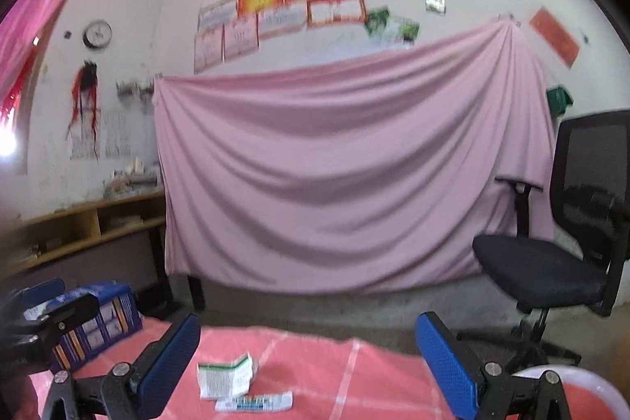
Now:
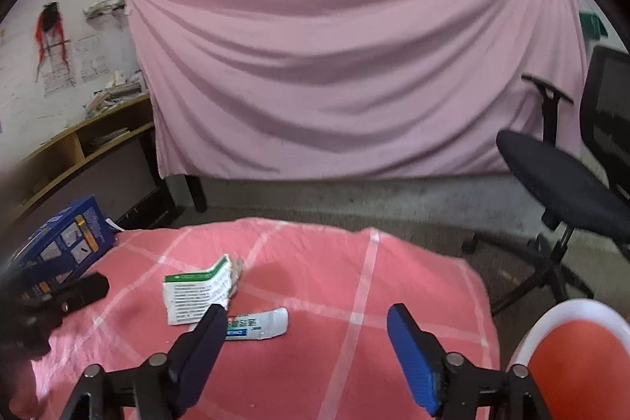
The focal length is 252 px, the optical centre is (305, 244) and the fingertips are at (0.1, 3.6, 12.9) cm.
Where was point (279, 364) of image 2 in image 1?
out of view
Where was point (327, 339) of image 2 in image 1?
[319, 412]
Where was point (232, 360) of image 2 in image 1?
out of view
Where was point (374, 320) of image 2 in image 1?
[353, 400]
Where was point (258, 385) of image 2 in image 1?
out of view
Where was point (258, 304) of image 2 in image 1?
[270, 389]
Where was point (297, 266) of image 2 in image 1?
[298, 365]
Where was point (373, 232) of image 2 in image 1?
[355, 341]
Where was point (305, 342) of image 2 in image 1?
[303, 414]
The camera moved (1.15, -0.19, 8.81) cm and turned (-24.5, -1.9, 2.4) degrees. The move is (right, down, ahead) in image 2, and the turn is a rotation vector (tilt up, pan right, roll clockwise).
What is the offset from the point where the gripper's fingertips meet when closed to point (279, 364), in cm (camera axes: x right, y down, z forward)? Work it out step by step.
Same point in image 1: out of view, so can't triangulate
Depth by eye ≈ 14.3 cm
Right of the camera ≈ -1.6 cm
Down from the camera ≈ 7.5 cm
From the fingertips = (right, down, depth) - fingertips = (-1.6, 7.5, 14.3) - (0.1, 3.6, 12.9) = (-1.7, 3.9, 1.4) cm
Would the fingertips close on that exact spot? no
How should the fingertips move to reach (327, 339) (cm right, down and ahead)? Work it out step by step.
Same point in image 1: (319, 412)
Lens distortion: too large to triangulate
Depth by eye ≈ 15.6 cm
Right of the camera ≈ 1.5 cm
Down from the camera ≈ 6.2 cm
From the fingertips = (right, down, depth) - fingertips = (1.5, 6.2, 15.6) - (0.1, 3.6, 12.9) = (1.4, 2.6, 2.7) cm
Would the fingertips close on that exact spot? no
